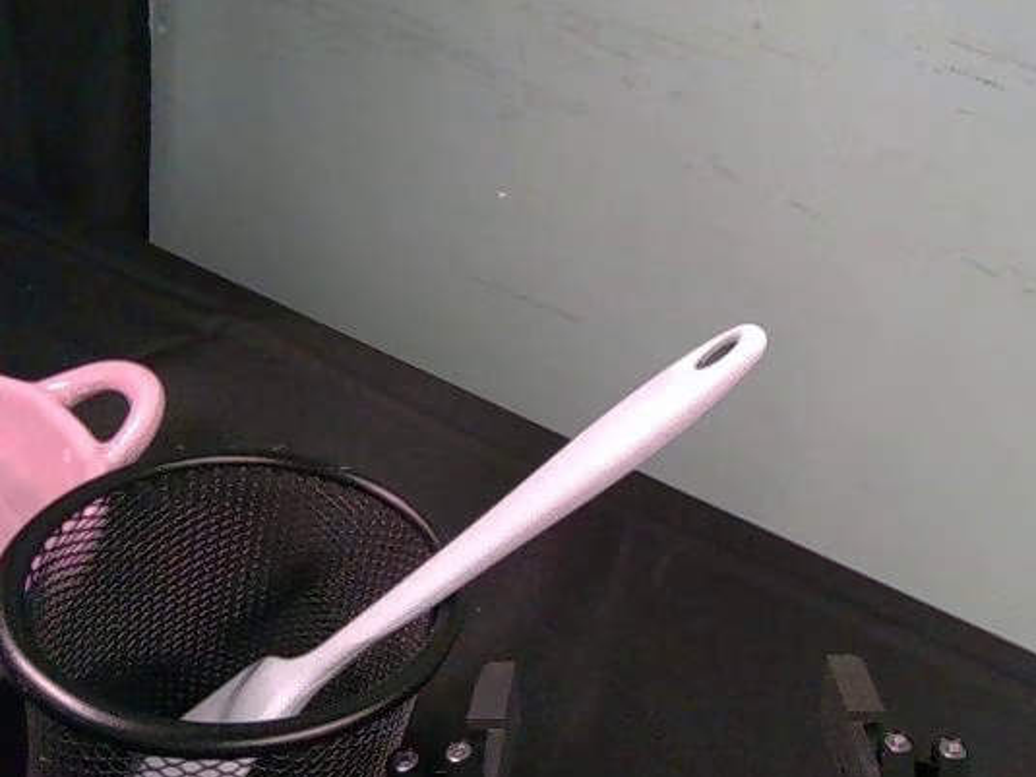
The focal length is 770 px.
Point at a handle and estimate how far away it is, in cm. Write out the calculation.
Pixel: (686, 390)
Opposite edges: (306, 676), (764, 332)
Size in the image = √((764 − 306)² + (676 − 332)²) = 573 px
Physical size ≈ 12.7 cm
Distance = focal length × physical size / size in the image = 770 × 12.7 / 573 = 17.1 cm
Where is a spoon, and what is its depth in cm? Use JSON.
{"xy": [274, 690], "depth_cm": 16.9}
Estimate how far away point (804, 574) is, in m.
0.404
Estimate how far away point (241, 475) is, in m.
0.191
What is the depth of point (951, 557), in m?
0.736
